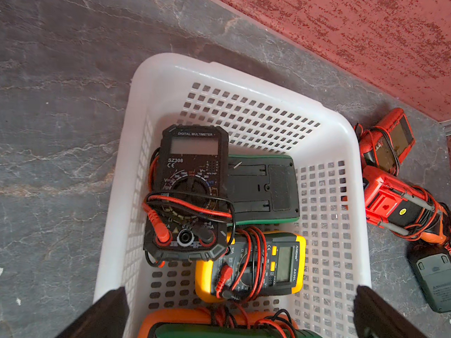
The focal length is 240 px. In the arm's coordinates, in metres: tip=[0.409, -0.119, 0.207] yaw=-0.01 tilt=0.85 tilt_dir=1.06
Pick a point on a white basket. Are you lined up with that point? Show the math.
White basket: at (184, 90)
Going straight down, the gripper lands at: (155, 255)
Gap right in the picture ~ -0.001 m
Gap up in the picture ~ 0.145 m
Picture right, in the arm's axes = (cos(yaw), sin(yaw)) = (cos(-0.01), sin(-0.01)) = (1.000, -0.010)
Picture up, in the arm's axes = (-sin(yaw), cos(yaw)) = (0.010, 1.000)
Move = gap right * picture right + gap up * picture up = -0.001 * (1.000, -0.010) + 0.145 * (0.010, 1.000) = (0.000, 0.145) m
Goal = tip + move = (0.409, -0.119) + (0.000, 0.145) = (0.409, 0.026) m
Length of the move = sqrt(0.000**2 + 0.145**2) = 0.145 m
Lined up (within 0.02 m)? 0.145 >= 0.02, so no
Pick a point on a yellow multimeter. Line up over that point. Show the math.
Yellow multimeter: at (286, 245)
Going straight down, the gripper lands at: (155, 255)
Gap right in the picture ~ 0.143 m
Gap up in the picture ~ 0.008 m
Picture right, in the arm's axes = (cos(yaw), sin(yaw)) = (cos(-0.01), sin(-0.01)) = (1.000, -0.010)
Picture up, in the arm's axes = (-sin(yaw), cos(yaw)) = (0.010, 1.000)
Move = gap right * picture right + gap up * picture up = 0.143 * (1.000, -0.010) + 0.008 * (0.010, 1.000) = (0.143, 0.007) m
Goal = tip + move = (0.409, -0.119) + (0.143, 0.007) = (0.552, -0.112) m
Length of the move = sqrt(0.143**2 + 0.007**2) = 0.143 m
Already lined up (within 0.02 m)? 0.143 >= 0.02, so no
